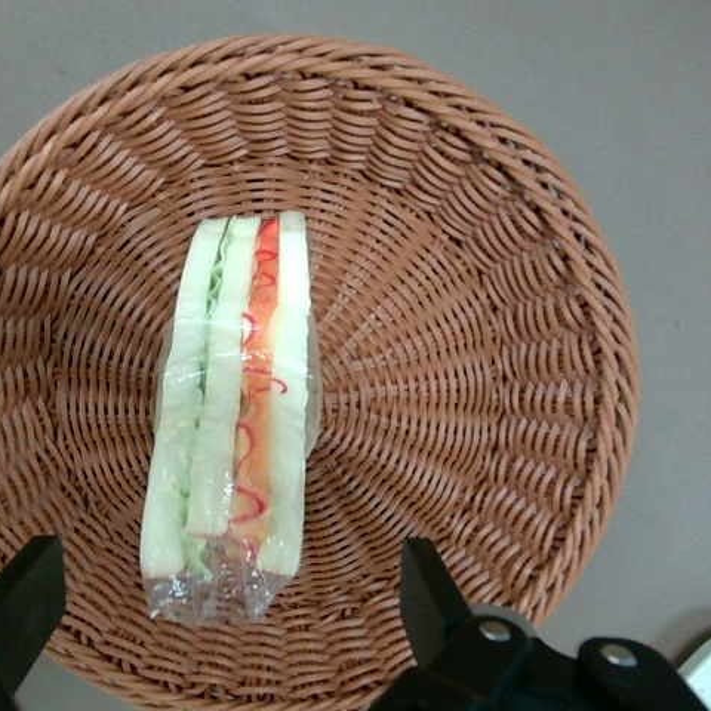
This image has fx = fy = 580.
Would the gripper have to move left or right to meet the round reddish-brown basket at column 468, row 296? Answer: Right
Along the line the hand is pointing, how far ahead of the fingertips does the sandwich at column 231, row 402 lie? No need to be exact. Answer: 3 centimeters
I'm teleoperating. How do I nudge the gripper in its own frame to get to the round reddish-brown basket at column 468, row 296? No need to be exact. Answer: 10 centimeters to the right, 6 centimeters up, 12 centimeters forward
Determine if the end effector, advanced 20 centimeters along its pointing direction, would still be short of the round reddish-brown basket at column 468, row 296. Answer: No
